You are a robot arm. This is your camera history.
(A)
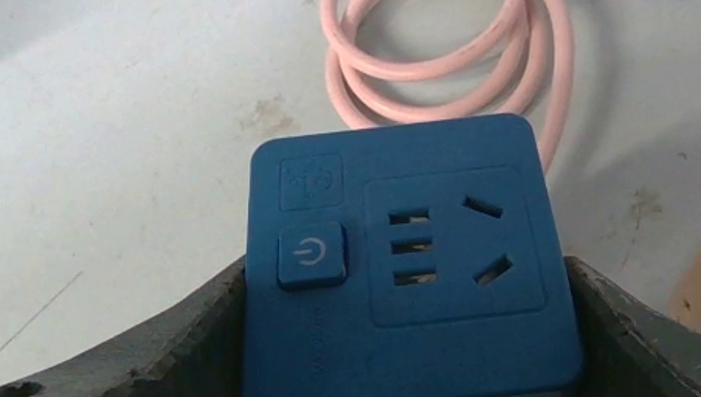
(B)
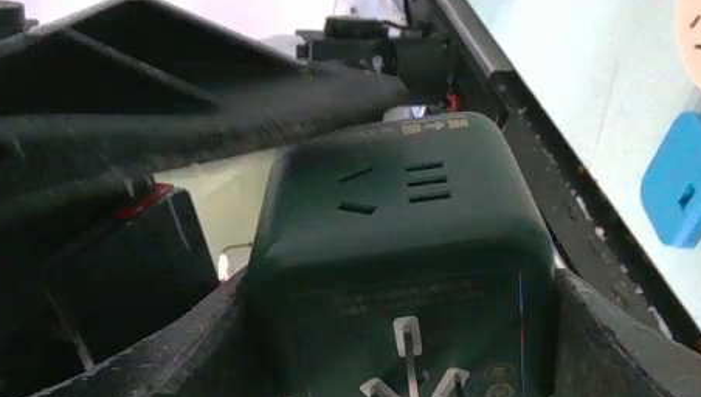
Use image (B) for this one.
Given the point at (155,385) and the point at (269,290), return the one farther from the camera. The point at (269,290).
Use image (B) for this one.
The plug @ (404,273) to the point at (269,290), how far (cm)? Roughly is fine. About 2cm.
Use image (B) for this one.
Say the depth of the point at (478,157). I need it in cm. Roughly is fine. About 13cm.
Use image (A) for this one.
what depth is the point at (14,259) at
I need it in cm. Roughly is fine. About 28cm.
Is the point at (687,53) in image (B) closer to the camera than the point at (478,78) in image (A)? No.
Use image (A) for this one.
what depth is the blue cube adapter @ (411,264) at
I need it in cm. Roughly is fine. About 12cm.
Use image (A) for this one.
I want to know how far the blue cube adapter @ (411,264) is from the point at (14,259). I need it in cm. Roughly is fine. About 21cm.
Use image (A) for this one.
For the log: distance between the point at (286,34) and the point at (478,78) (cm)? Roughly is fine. About 9cm.
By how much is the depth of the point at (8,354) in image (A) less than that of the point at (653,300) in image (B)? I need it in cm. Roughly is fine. 14cm.
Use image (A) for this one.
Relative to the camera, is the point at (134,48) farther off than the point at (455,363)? Yes.
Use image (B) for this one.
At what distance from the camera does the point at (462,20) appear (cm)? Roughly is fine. About 59cm.
